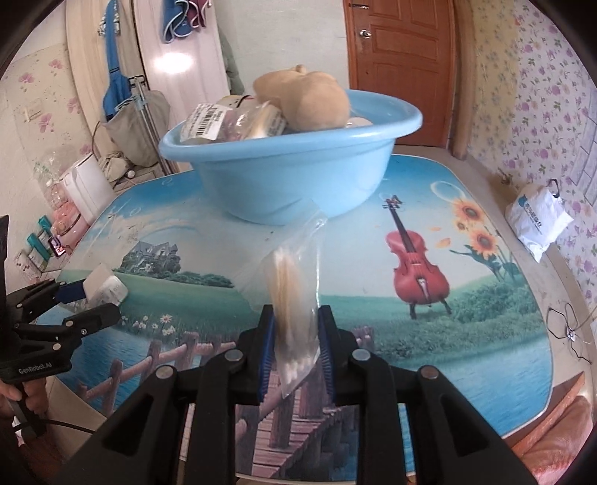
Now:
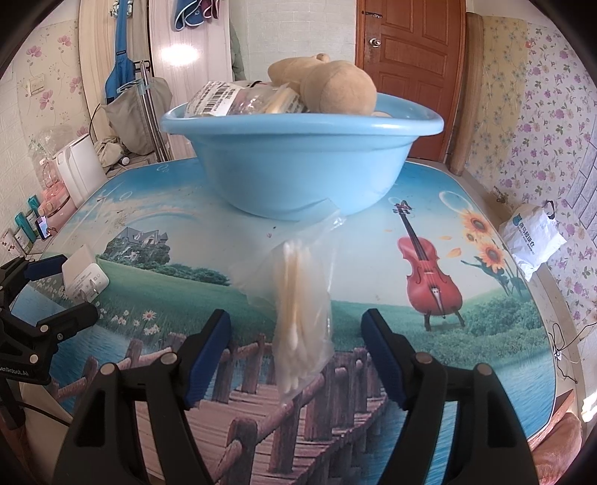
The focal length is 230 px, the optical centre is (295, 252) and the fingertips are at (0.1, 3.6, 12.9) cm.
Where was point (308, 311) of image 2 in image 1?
[297, 311]
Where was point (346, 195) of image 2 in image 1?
[333, 197]
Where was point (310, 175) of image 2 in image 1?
[296, 185]
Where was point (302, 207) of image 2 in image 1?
[294, 212]
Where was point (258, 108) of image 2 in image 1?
[245, 126]
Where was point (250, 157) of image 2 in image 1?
[241, 175]
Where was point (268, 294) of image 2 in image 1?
[264, 297]
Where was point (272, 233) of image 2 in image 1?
[270, 238]
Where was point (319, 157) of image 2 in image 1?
[301, 169]
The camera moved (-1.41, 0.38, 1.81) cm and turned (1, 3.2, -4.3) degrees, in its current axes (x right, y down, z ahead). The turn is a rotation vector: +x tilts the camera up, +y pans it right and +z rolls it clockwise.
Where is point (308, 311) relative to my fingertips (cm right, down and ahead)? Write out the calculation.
Same point in image 1: (297, 311)
Lens distortion: small
With the camera's turn undone = (297, 311) rotated by (-1, -3.2, 4.3) degrees = (280, 315)
Shift in x = 280 - 308 = -28 px
Pixels from centre = 280 - 295 = -15 px
Depth = (focal length × move right - pixels from centre × move ahead) / shift = (230 × (-1.41) - (-15) × 1.81) / (-28) = (-324.3 - (-27.15)) / (-28) = -297.15 / (-28) = 10.6 cm
Right of the camera = (x - centre x) × depth / focal length = (308 - 295) × 10.6 / 230 = 0.6 cm
Down from the camera = (y - centre y) × depth / focal length = (311 - 252) × 10.6 / 230 = 2.7 cm
From the fingertips = (right, down, depth) - fingertips = (0.6, 2.7, 10.6) - (0.1, 3.6, 12.9) = (0.5, -0.9, -2.3) cm
Between the fingers? maybe
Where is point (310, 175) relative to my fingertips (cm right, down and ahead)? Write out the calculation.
Same point in image 1: (296, 185)
Lens distortion: small
With the camera's turn undone = (296, 185) rotated by (-1, -3.2, 4.3) degrees = (288, 189)
Shift in x = 288 - 310 = -22 px
Pixels from centre = 288 - 295 = -7 px
Depth = (focal length × move right - pixels from centre × move ahead) / shift = (230 × (-1.41) - (-7) × 1.81) / (-22) = (-324.3 - (-12.67)) / (-22) = -311.63 / (-22) = 14.2 cm
Right of the camera ≈ 1.0 cm
Down from the camera ≈ -4.9 cm
From the fingertips = (right, down, depth) - fingertips = (1.0, -4.9, 14.2) - (0.1, 3.6, 12.9) = (0.9, -8.5, 1.3) cm
Between the fingers? no
